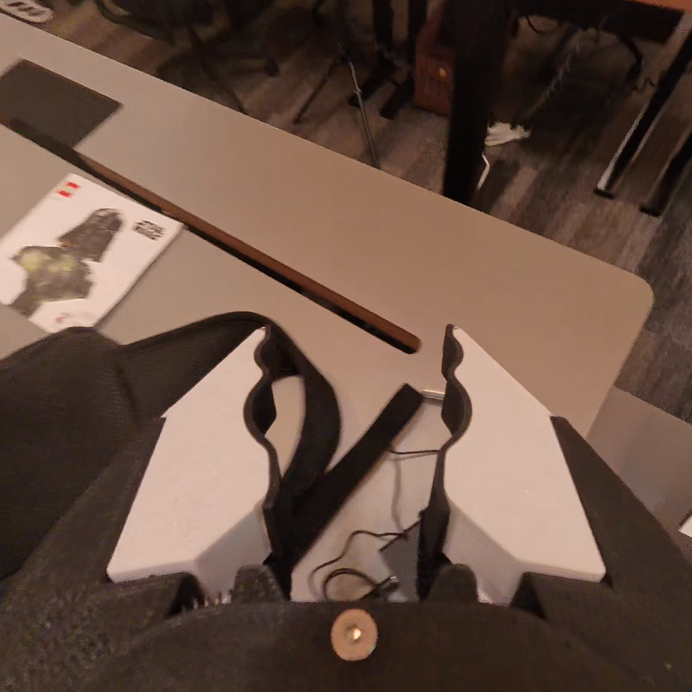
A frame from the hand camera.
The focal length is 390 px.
camera to the surface at <482, 312> distance pls
(in centimetres)
~36cm
Looking at this photo, what's the depth of the surface at <111, 124>? (in centimetres)
~56cm
closer one? the surface at <306, 531> / the surface at <567, 242>
The surface at <306, 531>
How far away does the surface at <402, 80> sit from the point where this was shot? (in centimetres)
~201cm
